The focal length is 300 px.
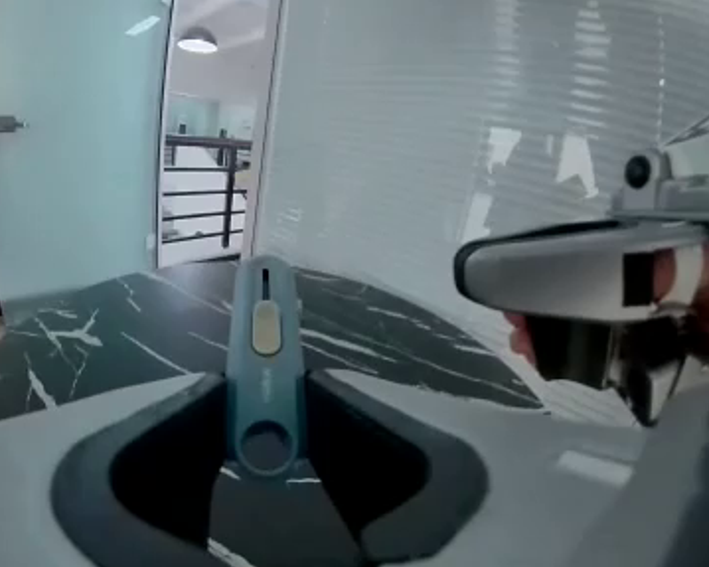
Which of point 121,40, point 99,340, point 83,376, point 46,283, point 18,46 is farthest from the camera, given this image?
point 46,283

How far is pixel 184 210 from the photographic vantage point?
1890mm

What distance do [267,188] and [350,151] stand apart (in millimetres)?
318

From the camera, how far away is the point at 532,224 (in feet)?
1.87

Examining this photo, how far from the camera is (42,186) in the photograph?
843mm

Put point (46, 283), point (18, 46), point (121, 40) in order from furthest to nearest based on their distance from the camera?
point (46, 283) > point (121, 40) > point (18, 46)

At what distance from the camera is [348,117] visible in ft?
2.26

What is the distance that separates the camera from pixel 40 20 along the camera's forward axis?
493mm

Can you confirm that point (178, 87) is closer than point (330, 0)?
No

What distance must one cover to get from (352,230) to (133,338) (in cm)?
56.7

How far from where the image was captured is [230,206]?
7.248 feet

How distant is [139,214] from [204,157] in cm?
75.7

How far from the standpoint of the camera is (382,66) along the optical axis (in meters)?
0.61

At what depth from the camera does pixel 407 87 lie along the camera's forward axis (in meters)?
0.60

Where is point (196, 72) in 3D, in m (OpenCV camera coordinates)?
(-1.072, -1.535, 1.603)

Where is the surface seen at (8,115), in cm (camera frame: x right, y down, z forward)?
(-142.9, -68.2, 58.0)

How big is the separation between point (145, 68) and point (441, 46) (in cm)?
147.4

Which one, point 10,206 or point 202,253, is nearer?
point 10,206

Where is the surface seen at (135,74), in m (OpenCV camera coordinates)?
(-1.061, -1.061, 0.996)

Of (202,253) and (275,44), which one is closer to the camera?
(275,44)

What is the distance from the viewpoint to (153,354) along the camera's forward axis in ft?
1.13

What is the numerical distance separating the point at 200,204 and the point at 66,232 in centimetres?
106.9

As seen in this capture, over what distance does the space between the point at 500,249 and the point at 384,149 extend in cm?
62.8
